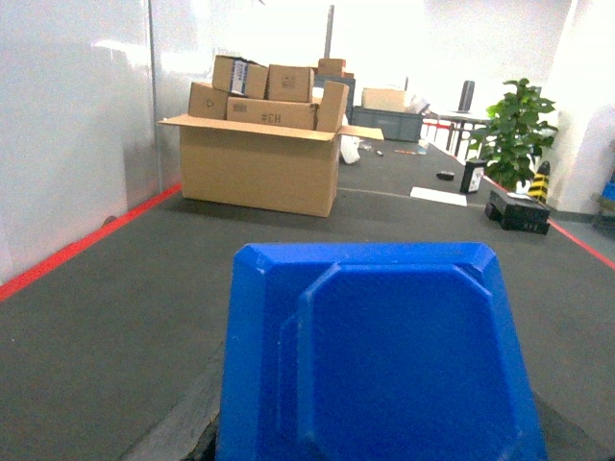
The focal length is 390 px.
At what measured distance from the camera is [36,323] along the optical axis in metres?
0.598

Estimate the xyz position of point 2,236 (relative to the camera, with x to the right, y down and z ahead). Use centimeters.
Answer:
(-55.1, -0.6, 67.8)

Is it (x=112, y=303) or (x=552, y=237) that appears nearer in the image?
(x=112, y=303)

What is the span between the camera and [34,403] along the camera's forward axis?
459 millimetres

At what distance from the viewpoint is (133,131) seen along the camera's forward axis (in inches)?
41.33

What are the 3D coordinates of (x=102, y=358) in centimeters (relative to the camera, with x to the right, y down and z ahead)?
(-29.9, 16.6, 53.9)

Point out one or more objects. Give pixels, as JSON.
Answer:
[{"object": "open cardboard box", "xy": [258, 163]}]

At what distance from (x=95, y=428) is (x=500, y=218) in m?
1.259

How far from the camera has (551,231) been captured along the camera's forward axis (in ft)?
4.145

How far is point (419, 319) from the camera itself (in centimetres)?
6.4

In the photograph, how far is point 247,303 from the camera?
6.6 cm

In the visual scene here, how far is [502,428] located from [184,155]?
3.943ft

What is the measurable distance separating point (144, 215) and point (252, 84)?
47.4 centimetres

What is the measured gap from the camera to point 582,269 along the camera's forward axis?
0.998 meters

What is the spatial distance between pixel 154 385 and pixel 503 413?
52.8 cm

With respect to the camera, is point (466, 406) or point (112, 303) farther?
point (112, 303)

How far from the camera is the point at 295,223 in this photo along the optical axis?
1105 mm

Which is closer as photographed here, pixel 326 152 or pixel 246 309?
pixel 246 309
